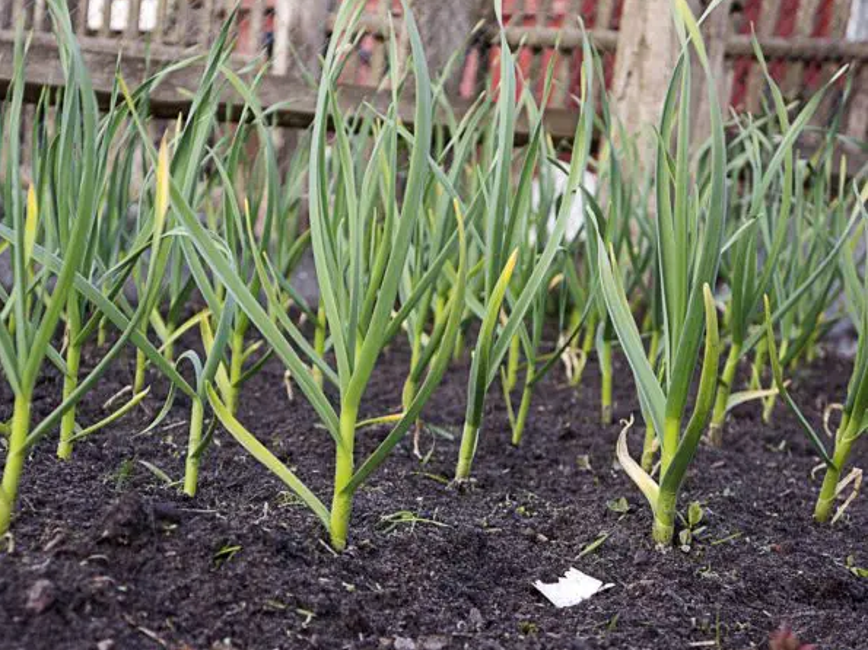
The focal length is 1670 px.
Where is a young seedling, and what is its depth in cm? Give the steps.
Location: (679, 293)
Opposite edges: (657, 542), (683, 0)
Apparent span = √((683 - 657)² + (542 - 0)²) = 543 px
Real span ≈ 38.9 cm
Distance = focal length · real span / apparent span = 1670 · 38.9 / 543 = 119.6 cm
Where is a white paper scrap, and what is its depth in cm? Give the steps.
Location: (571, 589)
Opposite edges: (540, 592), (611, 583)
Apparent span = √((611 - 540)² + (592 - 583)²) = 72 px
Real span ≈ 5.1 cm
Distance = focal length · real span / apparent span = 1670 · 5.1 / 72 = 118.3 cm
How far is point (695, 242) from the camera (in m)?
1.19
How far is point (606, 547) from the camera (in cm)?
127.5
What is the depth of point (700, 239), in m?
1.19
